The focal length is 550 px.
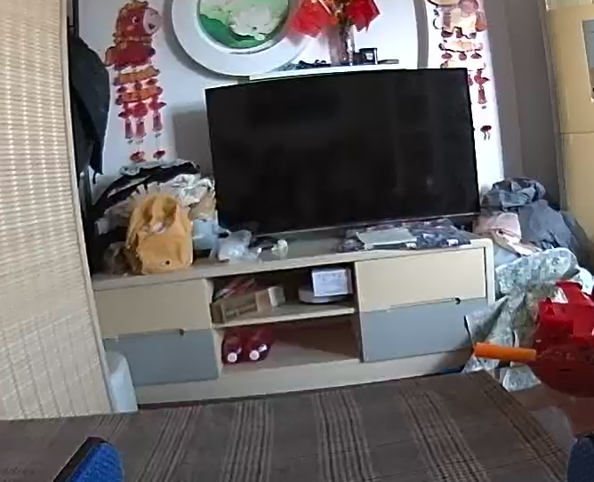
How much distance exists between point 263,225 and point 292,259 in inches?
14.60

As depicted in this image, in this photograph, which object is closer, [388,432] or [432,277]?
[388,432]

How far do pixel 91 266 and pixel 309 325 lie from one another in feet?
2.877

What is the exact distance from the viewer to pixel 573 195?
6.488 feet

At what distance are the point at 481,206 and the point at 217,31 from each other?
1355mm

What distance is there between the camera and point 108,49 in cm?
226.1

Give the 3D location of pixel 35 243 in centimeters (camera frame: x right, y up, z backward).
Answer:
(-61.5, 0.6, -118.5)

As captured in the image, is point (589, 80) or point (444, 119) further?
point (444, 119)

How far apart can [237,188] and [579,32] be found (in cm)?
149.7

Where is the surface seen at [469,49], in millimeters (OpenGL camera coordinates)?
(747, 868, -2258)

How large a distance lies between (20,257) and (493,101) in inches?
78.41

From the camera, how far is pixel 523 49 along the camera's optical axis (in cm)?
225.8

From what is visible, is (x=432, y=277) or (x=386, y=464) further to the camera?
(x=432, y=277)

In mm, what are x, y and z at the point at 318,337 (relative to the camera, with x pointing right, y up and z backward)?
(79, -356, -2010)

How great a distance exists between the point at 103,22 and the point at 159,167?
78.7 centimetres

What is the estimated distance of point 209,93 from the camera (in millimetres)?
2157

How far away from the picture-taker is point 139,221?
6.258 ft

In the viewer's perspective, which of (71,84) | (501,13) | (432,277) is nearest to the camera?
(432,277)

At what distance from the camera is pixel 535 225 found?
1974mm

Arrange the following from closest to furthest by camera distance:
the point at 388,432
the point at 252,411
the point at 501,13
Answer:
the point at 388,432
the point at 252,411
the point at 501,13

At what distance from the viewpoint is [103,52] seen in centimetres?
226.1

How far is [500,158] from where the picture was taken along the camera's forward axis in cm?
230.4

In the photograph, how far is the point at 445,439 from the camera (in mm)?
636
